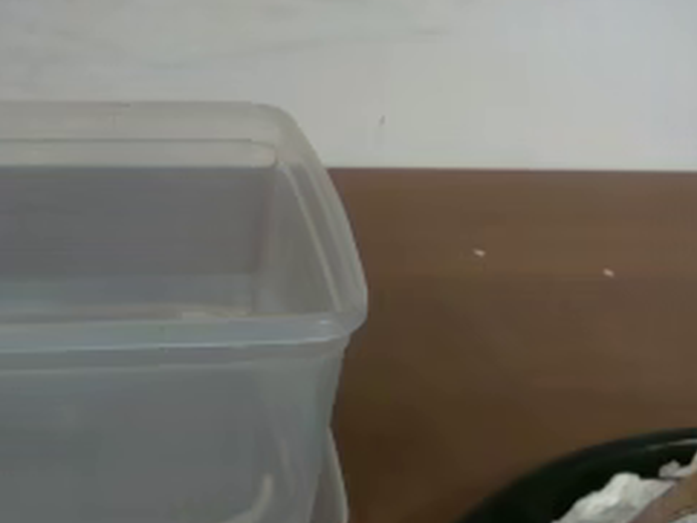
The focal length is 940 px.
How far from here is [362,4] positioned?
595mm

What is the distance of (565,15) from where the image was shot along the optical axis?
0.622 m

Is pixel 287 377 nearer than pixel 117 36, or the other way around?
pixel 287 377

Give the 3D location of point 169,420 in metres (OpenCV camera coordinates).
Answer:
(-0.056, 0.049, 0.286)

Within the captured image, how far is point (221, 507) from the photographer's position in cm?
31.6

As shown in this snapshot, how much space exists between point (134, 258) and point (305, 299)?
0.148m

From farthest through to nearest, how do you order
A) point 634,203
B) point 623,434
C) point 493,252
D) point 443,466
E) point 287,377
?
point 634,203 > point 493,252 > point 623,434 > point 443,466 > point 287,377

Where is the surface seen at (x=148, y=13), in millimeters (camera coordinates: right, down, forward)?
(-124, -154, 574)

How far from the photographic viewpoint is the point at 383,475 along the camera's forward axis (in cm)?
37.1

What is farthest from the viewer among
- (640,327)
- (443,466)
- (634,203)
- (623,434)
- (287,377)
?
(634,203)

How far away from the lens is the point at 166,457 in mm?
296

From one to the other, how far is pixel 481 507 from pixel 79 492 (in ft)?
0.458

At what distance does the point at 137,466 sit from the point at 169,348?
56mm

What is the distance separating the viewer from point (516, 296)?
20.08 inches

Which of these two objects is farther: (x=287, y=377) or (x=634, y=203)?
(x=634, y=203)

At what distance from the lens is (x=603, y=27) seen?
63.1cm

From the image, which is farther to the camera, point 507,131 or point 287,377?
point 507,131

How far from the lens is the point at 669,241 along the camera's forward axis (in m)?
0.588

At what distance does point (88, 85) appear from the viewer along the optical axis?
23.16 inches

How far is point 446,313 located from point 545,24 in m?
0.237

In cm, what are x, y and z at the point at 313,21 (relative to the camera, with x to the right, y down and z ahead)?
(-2.3, -15.1, 59.5)

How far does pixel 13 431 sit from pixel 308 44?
1.256 feet

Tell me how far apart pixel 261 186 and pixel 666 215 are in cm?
30.6
